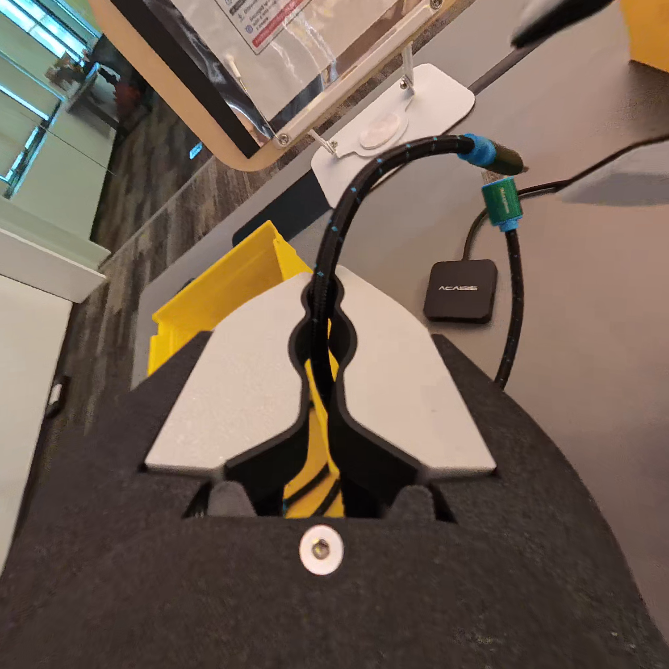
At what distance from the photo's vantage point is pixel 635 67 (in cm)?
32.4

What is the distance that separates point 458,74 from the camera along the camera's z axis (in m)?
0.452

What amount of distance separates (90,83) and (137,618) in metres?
6.111

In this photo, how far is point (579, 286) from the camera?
0.294 meters

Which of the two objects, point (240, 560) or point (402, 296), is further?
point (402, 296)

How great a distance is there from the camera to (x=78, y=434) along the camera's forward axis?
7.411ft

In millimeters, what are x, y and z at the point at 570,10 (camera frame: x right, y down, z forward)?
(68, -94, 95)

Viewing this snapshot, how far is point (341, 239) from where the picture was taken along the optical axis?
113 millimetres

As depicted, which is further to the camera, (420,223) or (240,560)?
(420,223)

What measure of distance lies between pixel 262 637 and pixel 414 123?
1.771 ft

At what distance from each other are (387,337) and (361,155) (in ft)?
1.560

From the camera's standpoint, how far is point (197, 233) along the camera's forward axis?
92.75 inches

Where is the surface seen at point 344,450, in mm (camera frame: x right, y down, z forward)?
(2, 22, 75)

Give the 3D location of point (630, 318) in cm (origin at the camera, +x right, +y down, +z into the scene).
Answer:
(21.8, -1.4, 26.9)

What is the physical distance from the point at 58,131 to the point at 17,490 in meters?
4.127

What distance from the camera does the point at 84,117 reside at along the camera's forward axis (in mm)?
4546

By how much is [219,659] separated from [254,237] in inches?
15.74

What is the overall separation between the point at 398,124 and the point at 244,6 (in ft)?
0.779

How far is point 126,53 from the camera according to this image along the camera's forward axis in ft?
1.074

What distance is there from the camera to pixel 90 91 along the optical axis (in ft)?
14.615
